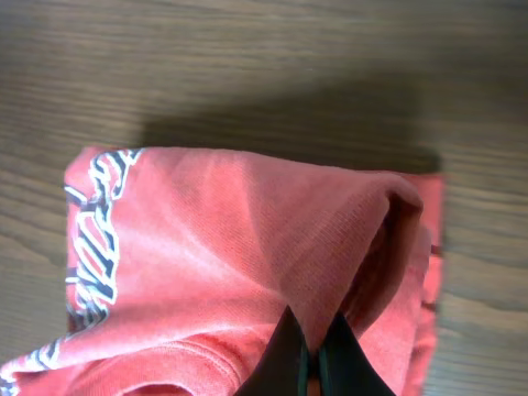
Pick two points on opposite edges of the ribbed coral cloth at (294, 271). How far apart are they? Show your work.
True size ≈ 20.9 cm
Endpoints: (67, 271), (439, 271)
Size in pixels = 439 − 67 = 372 px
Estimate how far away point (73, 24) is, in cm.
26.2
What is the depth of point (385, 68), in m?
0.222
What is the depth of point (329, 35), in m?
0.228
